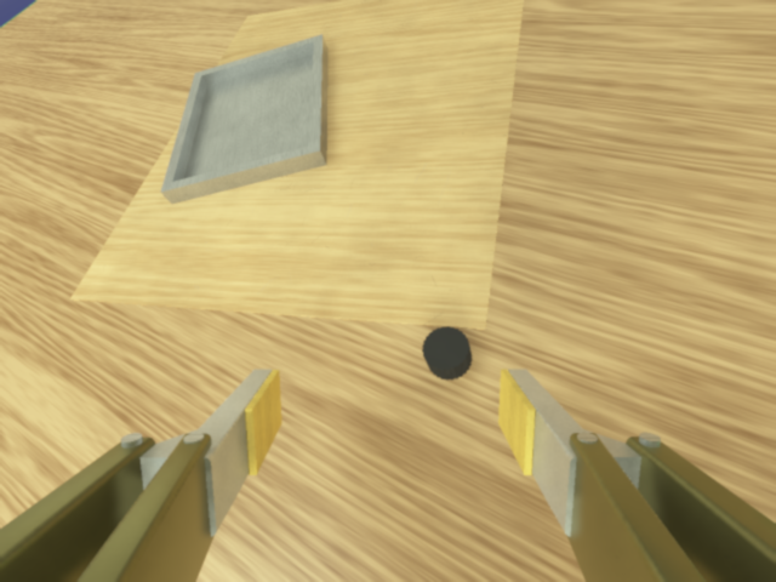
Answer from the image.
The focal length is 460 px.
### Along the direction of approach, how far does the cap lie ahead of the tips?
3.5 cm

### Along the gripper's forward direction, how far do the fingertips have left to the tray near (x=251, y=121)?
21.3 cm

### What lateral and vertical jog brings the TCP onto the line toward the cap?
right 2.5 cm / up 0.5 cm

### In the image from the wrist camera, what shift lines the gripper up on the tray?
left 10.6 cm / up 13.1 cm

